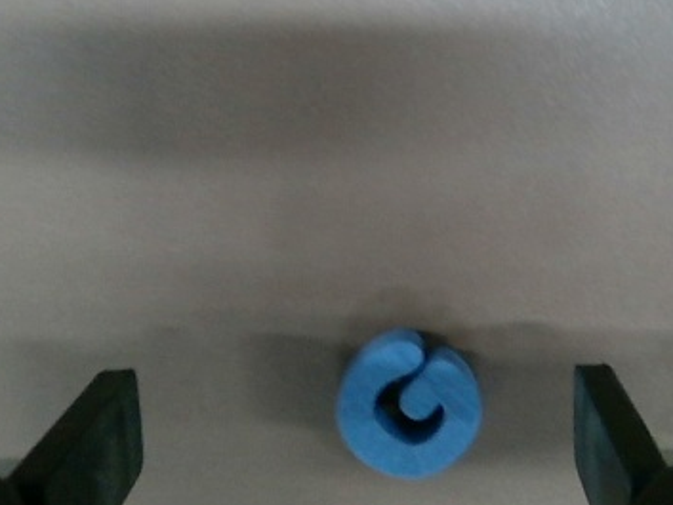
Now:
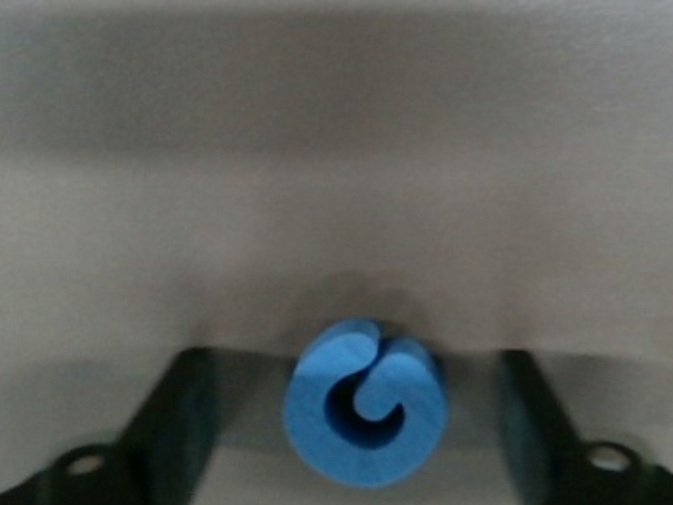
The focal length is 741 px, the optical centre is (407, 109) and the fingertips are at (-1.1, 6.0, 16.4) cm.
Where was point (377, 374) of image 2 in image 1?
[421, 378]
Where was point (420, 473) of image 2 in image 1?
[451, 468]
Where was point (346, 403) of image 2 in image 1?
[393, 402]
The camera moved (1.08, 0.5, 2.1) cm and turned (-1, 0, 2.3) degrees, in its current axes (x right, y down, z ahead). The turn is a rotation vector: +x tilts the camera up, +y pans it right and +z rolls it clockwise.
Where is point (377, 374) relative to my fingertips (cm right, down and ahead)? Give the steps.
Match in image 1: (421, 378)
Lens distortion: small
Without the rotation = (421, 378) rotated by (1, 0, -2.3) degrees = (431, 363)
Shift in x = 431 − 377 = 54 px
Pixels from centre = 431 − 407 = 24 px
Depth = (focal length × move right − pixels from centre × move ahead) ÷ shift = (741 × 1.08 − 24 × 2.1) ÷ 54 = (800.28 − 50.4) ÷ 54 = 749.88 ÷ 54 = 13.9 cm
Right of the camera = (x − centre x) × depth ÷ focal length = (377 − 407) × 13.9 ÷ 741 = -0.6 cm
Down from the camera = (y − centre y) × depth ÷ focal length = (374 − 109) × 13.9 ÷ 741 = 5.0 cm
From the fingertips = (right, down, depth) − fingertips = (-0.6, 5.0, 13.9) − (-1.1, 6.0, 16.4) = (0.5, -1.0, -2.5) cm
Is that point where the fingertips would close? maybe
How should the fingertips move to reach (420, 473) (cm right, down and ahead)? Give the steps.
Match in image 1: (451, 468)
Lens distortion: small
Without the rotation = (451, 468) rotated by (1, 0, -2.3) degrees = (465, 450)
Shift in x = 465 − 420 = 45 px
Pixels from centre = 465 − 407 = 58 px
Depth = (focal length × move right − pixels from centre × move ahead) ÷ shift = (741 × 1.08 − 58 × 2.1) ÷ 45 = (800.28 − 121.8) ÷ 45 = 678.48 ÷ 45 = 15.1 cm
Right of the camera = (x − centre x) × depth ÷ focal length = (420 − 407) × 15.1 ÷ 741 = 0.3 cm
Down from the camera = (y − centre y) × depth ÷ focal length = (473 − 109) × 15.1 ÷ 741 = 7.4 cm
From the fingertips = (right, down, depth) − fingertips = (0.3, 7.4, 15.1) − (-1.1, 6.0, 16.4) = (1.4, 1.4, -1.3) cm
Is that point where the fingertips would close? maybe
